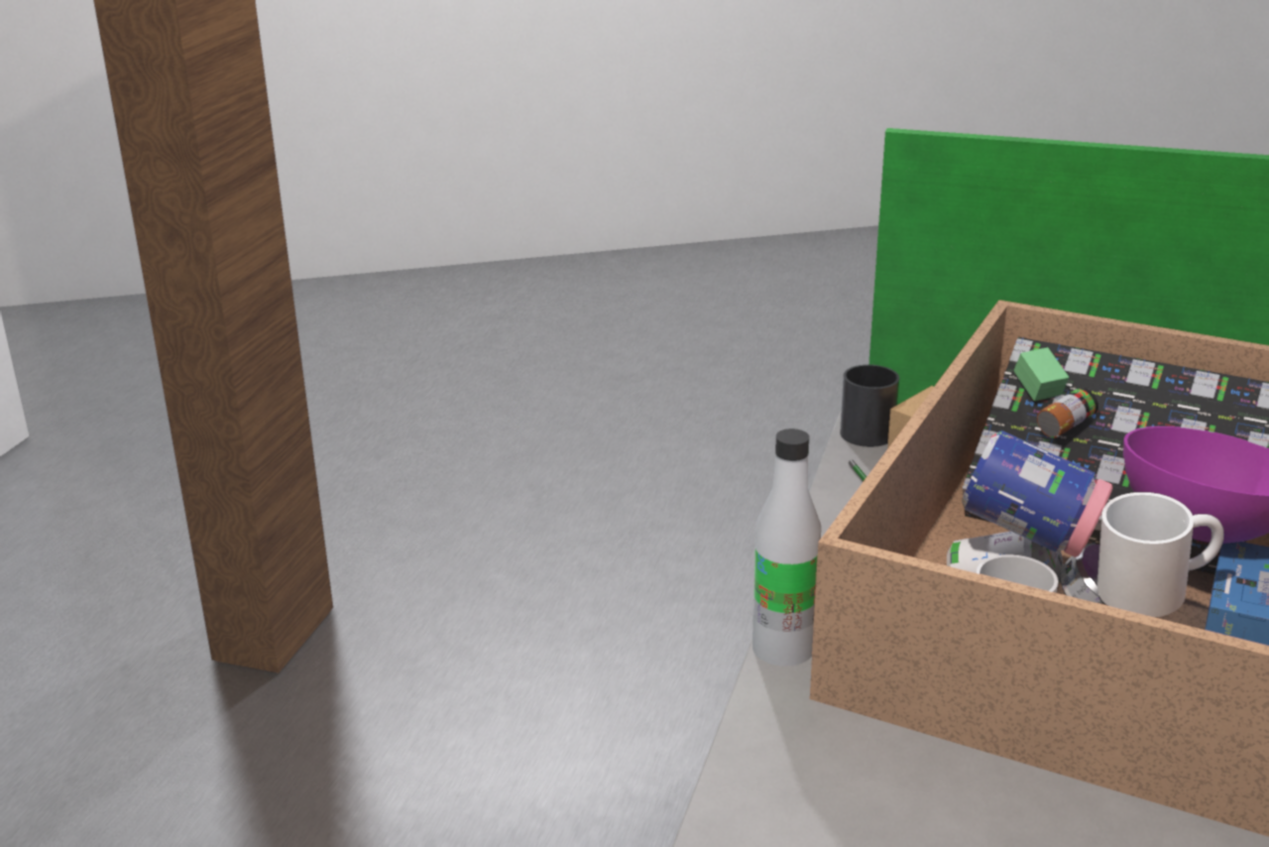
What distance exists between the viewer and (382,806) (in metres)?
2.41

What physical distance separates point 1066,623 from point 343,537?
2.22 m

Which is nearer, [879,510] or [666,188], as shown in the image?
[879,510]

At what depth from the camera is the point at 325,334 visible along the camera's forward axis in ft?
13.53

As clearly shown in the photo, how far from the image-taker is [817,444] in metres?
3.51

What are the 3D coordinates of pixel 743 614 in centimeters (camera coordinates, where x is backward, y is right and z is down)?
(-288.6, 21.6, 37.9)

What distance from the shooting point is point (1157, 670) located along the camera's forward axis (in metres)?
1.16

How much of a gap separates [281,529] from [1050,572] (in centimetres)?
167.0

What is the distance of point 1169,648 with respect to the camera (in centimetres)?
114.2

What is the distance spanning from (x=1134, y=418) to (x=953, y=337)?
57.1cm

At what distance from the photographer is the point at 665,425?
3607 millimetres

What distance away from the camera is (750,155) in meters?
4.66

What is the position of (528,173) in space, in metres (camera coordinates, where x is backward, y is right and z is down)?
(-4.520, -0.329, -0.779)

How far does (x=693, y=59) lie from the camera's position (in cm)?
447.5

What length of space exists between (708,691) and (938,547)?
1.19 metres

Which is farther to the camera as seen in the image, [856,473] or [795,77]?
[795,77]

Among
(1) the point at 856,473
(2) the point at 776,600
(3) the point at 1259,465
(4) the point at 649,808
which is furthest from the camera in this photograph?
(4) the point at 649,808

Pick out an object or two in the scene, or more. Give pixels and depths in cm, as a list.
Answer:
- bottle (786, 558): 132.3 cm
- block (1041, 374): 159.3 cm
